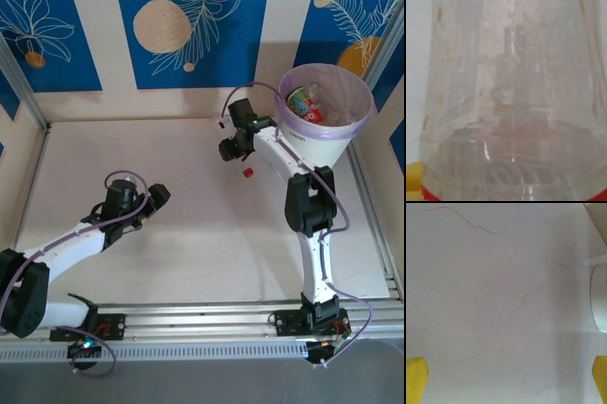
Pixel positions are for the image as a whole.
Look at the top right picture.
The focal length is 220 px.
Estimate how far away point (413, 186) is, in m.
0.069
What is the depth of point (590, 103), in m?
0.202
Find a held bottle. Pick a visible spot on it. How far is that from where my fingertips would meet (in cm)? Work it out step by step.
Where the fingertips would meet: pixel (522, 162), depth: about 9.4 cm
Held bottle: pixel (519, 90), depth: about 20.1 cm
Forward = object depth - fingertip depth = 20.1 - 9.4 = 10.7 cm
Right of the fingertips: about -0.1 cm
Down from the fingertips: about -2.9 cm
Total distance = sqrt(forward^2 + right^2 + down^2) = sqrt(10.7^2 + (-0.1)^2 + (-2.9)^2) = 11.1 cm
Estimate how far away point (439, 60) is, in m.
0.198
